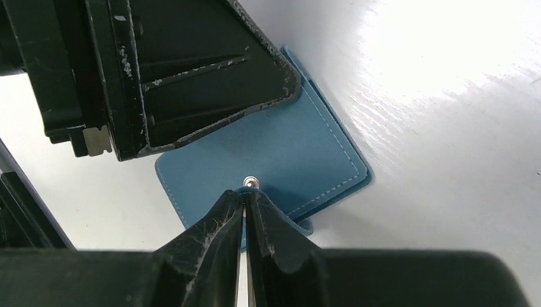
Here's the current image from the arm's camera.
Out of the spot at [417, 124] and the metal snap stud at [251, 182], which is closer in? spot at [417, 124]
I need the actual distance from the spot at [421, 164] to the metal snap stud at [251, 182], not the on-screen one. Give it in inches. 3.4
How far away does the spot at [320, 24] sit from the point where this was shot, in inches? 6.4
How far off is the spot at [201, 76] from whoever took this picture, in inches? 4.8
